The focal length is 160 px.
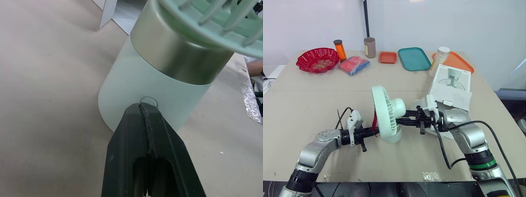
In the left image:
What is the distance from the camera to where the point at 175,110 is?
0.106 meters

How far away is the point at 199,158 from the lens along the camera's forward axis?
136 mm

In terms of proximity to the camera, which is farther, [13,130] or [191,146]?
[191,146]

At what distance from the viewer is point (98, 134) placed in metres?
0.118

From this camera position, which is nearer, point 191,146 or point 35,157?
point 35,157

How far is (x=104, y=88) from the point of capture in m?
0.128

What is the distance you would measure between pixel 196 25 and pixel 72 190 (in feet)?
0.334

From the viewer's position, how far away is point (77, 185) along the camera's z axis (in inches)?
3.65

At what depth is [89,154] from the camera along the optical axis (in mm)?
106

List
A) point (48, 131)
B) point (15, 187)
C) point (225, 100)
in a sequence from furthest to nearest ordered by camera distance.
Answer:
1. point (225, 100)
2. point (48, 131)
3. point (15, 187)

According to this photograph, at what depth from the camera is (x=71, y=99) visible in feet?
0.424

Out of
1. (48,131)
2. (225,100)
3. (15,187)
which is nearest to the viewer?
(15,187)

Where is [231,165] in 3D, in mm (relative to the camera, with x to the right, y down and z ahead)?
(90, 61, 144)

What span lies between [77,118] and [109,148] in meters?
0.062

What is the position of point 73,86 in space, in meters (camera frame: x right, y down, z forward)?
(-0.050, -0.010, 0.139)

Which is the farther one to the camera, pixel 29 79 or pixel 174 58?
pixel 29 79

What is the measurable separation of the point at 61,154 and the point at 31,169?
0.056ft

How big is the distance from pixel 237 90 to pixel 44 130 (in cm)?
27.2

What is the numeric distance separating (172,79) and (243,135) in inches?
5.75

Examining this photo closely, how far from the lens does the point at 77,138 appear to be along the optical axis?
11.0 centimetres

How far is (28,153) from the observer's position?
94 mm

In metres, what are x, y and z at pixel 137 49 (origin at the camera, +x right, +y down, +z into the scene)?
(0.003, -0.029, 0.096)

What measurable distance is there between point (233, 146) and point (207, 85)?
0.099 metres
